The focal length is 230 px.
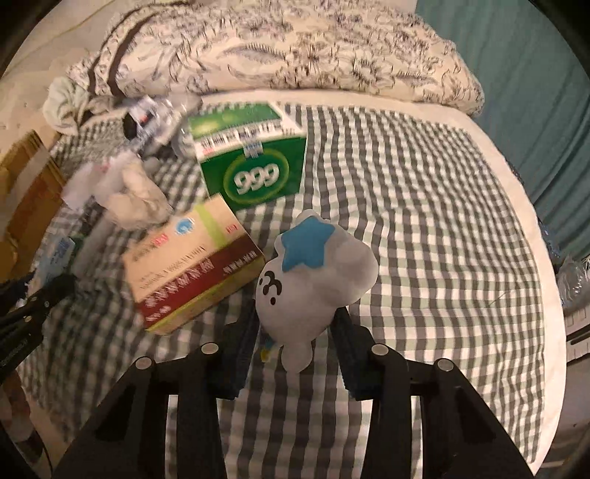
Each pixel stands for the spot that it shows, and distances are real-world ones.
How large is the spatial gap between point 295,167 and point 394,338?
170 millimetres

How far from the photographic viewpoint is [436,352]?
146mm

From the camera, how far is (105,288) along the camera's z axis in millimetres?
170

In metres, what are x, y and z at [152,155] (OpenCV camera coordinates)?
(-0.205, -0.133, 0.262)

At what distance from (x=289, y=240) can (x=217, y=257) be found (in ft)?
0.24

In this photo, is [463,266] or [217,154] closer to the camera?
[217,154]

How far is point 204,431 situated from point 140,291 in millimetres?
140

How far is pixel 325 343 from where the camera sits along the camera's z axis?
157 mm

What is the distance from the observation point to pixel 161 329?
0.14m

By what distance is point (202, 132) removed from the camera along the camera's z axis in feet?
0.55

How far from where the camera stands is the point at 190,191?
237 mm

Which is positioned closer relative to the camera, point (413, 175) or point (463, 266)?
point (463, 266)

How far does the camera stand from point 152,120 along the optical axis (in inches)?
8.76

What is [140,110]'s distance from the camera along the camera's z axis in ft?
0.72

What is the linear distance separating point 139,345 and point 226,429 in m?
0.10

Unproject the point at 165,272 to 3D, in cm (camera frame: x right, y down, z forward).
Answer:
(-9.7, 1.8, 15.0)

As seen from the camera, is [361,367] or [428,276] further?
[428,276]
